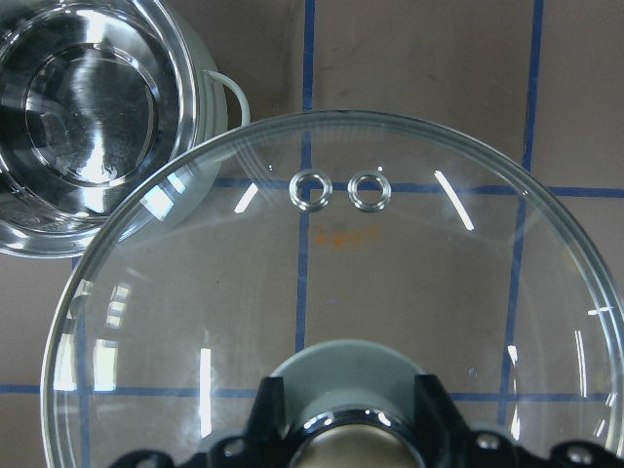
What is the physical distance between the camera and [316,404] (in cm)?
13.5

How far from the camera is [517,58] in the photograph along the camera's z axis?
469mm

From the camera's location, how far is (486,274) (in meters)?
0.45

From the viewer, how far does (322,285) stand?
1.466ft

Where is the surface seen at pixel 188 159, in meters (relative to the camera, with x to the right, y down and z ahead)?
(-0.054, -0.030, 0.190)

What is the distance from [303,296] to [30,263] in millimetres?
299

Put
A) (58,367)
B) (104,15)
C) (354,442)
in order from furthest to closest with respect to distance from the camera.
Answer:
1. (104,15)
2. (58,367)
3. (354,442)

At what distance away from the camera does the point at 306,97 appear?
0.47m

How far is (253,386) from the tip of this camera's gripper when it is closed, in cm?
8.0

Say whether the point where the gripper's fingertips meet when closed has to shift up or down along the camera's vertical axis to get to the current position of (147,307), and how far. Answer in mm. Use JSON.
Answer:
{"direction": "up", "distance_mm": 25}

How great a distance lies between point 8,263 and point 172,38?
32.3cm

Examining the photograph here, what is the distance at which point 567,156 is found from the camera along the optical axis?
0.48m

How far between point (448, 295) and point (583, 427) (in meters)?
0.26

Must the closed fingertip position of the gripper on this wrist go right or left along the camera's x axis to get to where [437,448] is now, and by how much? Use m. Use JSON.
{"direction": "right", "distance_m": 0.023}

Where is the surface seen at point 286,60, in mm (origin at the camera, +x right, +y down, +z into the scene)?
(-33, -175, 464)

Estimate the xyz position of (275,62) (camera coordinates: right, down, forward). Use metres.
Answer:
(-0.044, -0.173, 0.463)

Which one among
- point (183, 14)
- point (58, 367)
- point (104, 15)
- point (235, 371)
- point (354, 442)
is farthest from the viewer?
point (183, 14)

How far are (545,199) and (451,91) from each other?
32.3cm

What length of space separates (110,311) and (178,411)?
0.06 metres

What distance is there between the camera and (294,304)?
453 millimetres

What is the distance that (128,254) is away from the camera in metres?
0.20

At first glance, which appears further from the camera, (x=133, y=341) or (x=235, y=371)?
(x=235, y=371)

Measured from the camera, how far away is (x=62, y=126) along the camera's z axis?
42.8 cm

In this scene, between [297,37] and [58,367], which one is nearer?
[58,367]

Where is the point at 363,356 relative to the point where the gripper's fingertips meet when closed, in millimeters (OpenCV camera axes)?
(4, -20, -17)

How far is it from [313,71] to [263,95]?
0.186 ft

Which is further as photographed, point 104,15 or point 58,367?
point 104,15
